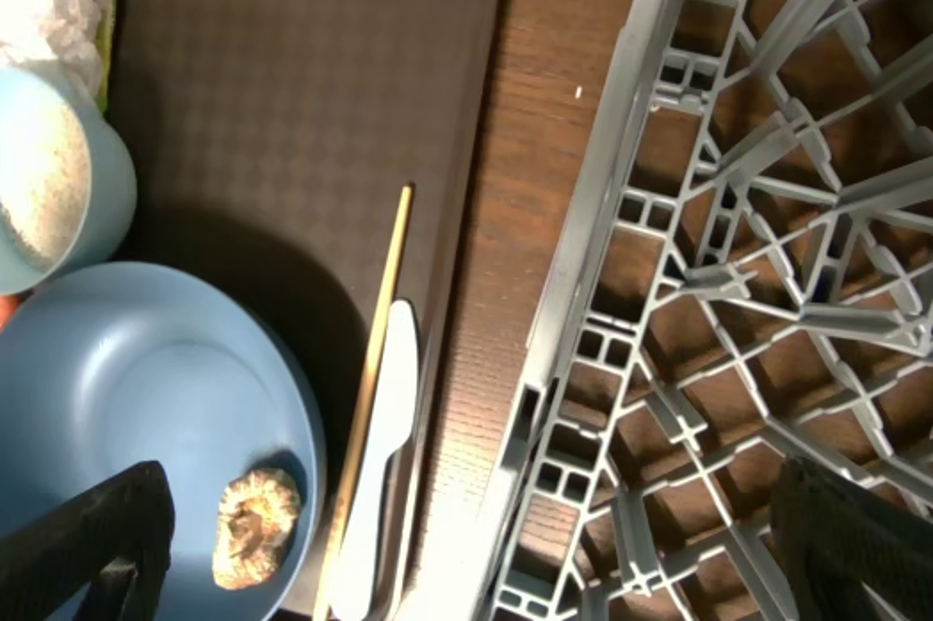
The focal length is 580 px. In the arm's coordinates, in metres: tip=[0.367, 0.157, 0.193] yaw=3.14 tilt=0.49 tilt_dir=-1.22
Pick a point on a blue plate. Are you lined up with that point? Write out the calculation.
Blue plate: pixel (136, 372)
Going straight down, the gripper lands at: (536, 406)
Error right in the picture ≈ -0.235 m
Error up in the picture ≈ -0.001 m
Picture right, in the arm's axes = (cos(yaw), sin(yaw)) = (cos(3.14), sin(3.14)) = (-1.000, 0.002)
Picture up, in the arm's axes = (-sin(yaw), cos(yaw)) = (-0.002, -1.000)
Move = error right × picture right + error up × picture up = -0.235 × (-1.000, 0.002) + (-0.001) × (-0.002, -1.000) = (0.235, 0.001) m
Goal = tip + move = (0.367, 0.157) + (0.235, 0.001) = (0.602, 0.158) m
Distance to move = √(0.235² + 0.001²) = 0.235 m
Lined up (within 0.02 m)? 0.235 ≥ 0.02, so no
